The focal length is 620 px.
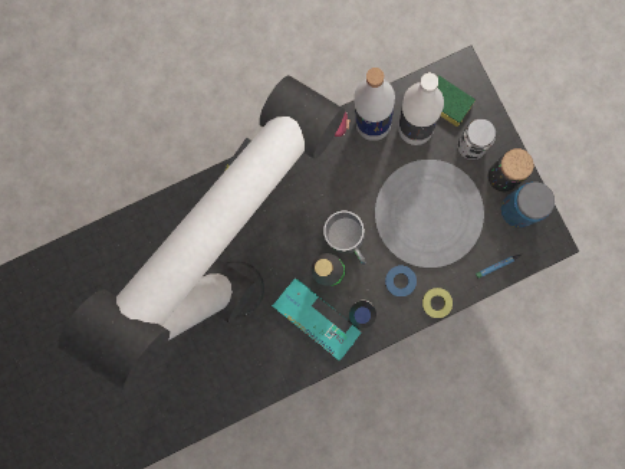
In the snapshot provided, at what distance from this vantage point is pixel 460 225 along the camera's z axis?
4.241 feet

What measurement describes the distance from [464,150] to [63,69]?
140.5cm

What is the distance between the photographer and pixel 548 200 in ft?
3.74

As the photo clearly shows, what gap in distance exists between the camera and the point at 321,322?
1.28 m

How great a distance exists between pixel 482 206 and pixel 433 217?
0.346ft

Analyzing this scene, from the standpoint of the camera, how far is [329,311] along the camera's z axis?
4.195ft

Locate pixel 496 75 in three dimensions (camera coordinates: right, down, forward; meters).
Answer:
(0.591, -0.510, 1.935)

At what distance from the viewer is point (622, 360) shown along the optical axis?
182.3 centimetres

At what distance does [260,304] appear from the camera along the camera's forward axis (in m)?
1.32

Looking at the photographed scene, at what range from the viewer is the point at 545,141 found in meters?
1.90

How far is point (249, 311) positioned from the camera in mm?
1289

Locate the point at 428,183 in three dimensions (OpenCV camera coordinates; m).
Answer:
(0.250, -0.109, 1.308)

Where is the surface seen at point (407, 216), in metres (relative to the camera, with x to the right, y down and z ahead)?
(0.203, -0.039, 1.306)

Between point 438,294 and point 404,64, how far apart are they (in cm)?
96.5

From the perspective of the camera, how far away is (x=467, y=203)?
129.1cm
